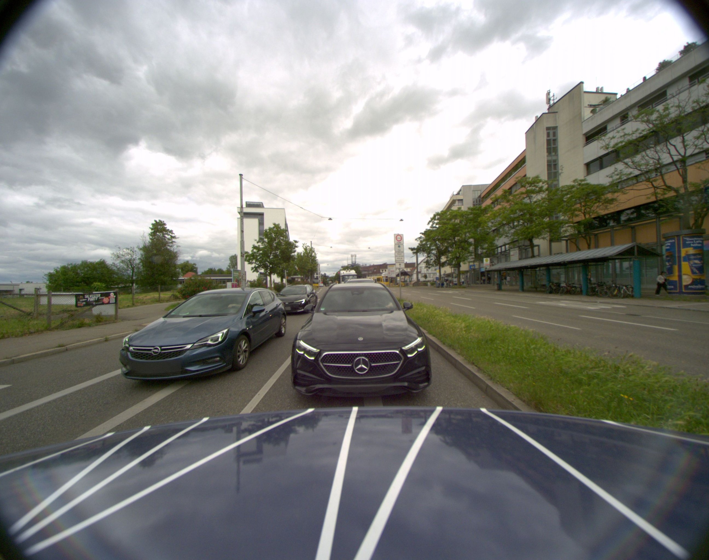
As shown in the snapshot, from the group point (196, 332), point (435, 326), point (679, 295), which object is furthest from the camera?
point (679, 295)

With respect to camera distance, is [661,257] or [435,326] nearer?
[435,326]

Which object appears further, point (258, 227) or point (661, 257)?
point (258, 227)

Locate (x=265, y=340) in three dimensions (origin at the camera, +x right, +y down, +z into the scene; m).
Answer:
(-2.07, 1.31, 5.72)

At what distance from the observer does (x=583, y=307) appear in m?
15.1

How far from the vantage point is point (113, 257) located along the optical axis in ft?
143

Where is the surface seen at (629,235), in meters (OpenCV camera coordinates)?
(27.37, -4.78, 24.88)

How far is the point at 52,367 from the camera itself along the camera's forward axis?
17.9 ft

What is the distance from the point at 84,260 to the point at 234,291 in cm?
2844

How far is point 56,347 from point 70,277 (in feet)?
144

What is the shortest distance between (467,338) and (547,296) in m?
20.9

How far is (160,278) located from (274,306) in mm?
52972

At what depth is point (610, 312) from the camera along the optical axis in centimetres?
1292

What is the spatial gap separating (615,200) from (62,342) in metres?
35.8

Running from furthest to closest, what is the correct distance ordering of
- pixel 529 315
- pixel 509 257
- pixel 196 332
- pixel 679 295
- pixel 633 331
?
1. pixel 509 257
2. pixel 679 295
3. pixel 529 315
4. pixel 633 331
5. pixel 196 332

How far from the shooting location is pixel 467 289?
111ft

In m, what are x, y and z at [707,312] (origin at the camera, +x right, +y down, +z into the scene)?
(16.23, 1.35, 11.50)

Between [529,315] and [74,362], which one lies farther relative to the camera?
[529,315]

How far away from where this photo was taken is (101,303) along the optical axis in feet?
31.6

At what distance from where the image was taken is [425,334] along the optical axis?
6.73 meters

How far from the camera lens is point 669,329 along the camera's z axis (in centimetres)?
853

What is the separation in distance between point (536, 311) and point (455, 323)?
9.03 metres

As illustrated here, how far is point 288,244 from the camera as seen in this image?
2791 cm
